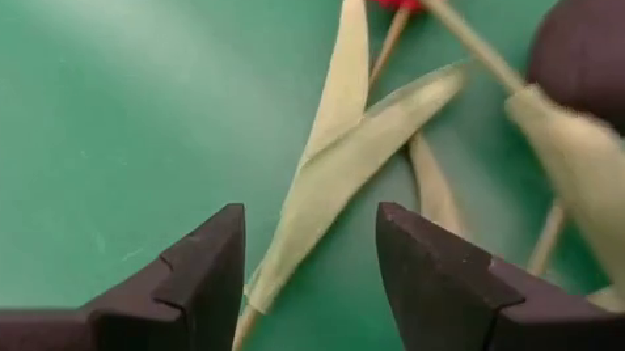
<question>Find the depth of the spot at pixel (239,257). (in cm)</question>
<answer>Estimated at 9.1cm.</answer>
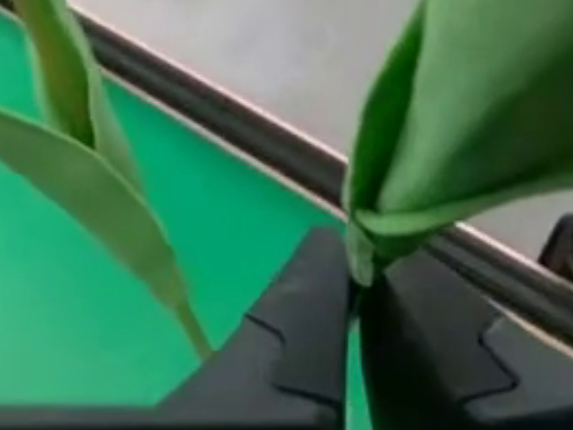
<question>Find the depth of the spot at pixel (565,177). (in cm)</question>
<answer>Estimated at 8.0cm.</answer>
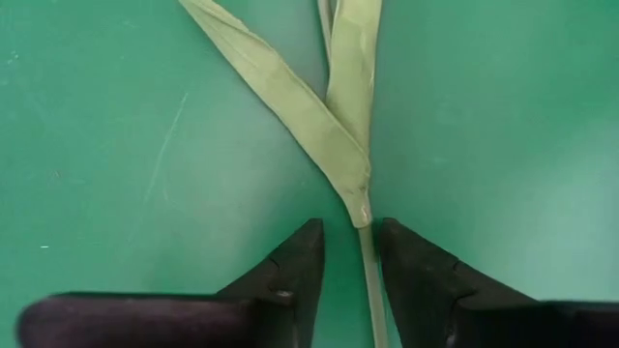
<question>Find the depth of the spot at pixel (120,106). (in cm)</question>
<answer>Estimated at 11.0cm.</answer>
